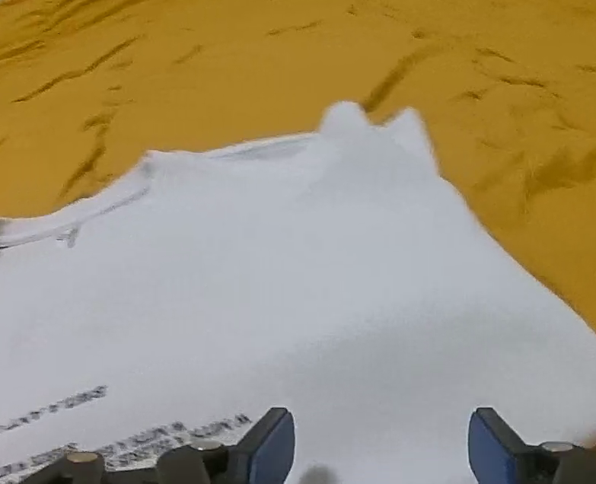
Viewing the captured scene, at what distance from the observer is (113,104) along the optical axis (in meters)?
0.64

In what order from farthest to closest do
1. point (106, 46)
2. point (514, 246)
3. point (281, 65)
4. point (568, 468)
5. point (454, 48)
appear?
1. point (106, 46)
2. point (281, 65)
3. point (454, 48)
4. point (514, 246)
5. point (568, 468)

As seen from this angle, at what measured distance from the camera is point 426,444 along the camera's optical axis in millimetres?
160

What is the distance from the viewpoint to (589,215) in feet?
0.77

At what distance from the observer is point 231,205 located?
33.5cm

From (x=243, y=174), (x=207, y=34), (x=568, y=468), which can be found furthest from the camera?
(x=207, y=34)

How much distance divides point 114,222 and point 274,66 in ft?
0.84

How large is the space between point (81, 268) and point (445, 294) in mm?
238

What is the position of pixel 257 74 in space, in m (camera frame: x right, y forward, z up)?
(-0.043, 0.551, 0.165)

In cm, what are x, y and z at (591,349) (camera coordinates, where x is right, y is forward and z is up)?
(9.0, 15.8, -3.2)

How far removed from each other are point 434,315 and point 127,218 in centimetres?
24.9

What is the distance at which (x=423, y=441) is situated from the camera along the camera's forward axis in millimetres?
162

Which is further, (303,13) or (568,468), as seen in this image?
(303,13)

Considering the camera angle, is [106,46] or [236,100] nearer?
[236,100]

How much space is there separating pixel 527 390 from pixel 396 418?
42 mm

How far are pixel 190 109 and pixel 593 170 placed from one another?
370 mm

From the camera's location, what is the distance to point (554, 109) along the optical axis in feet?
1.09

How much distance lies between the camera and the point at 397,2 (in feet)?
2.17

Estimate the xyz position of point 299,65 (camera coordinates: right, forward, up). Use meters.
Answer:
(-0.002, 0.535, 0.169)

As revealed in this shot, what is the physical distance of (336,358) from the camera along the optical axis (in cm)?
19.7

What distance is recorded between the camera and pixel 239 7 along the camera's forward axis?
896mm

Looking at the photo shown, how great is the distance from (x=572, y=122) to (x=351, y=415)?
0.24m

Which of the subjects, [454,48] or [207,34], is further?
[207,34]
